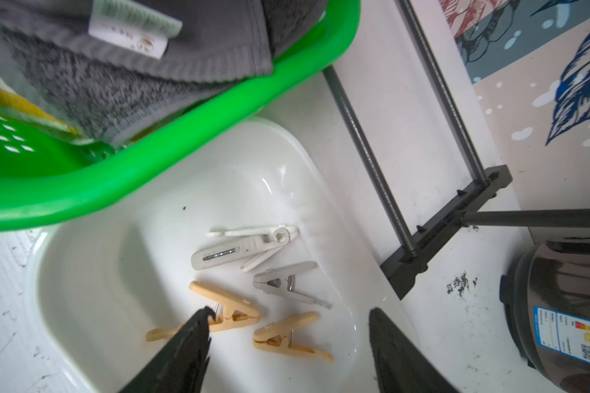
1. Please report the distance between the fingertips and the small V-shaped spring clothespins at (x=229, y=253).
0.100 m
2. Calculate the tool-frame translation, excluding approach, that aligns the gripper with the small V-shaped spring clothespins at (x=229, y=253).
Left by 0.051 m, then down by 0.033 m
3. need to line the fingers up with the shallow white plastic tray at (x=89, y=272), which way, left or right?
Left
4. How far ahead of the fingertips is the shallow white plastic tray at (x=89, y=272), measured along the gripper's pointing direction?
0.036 m
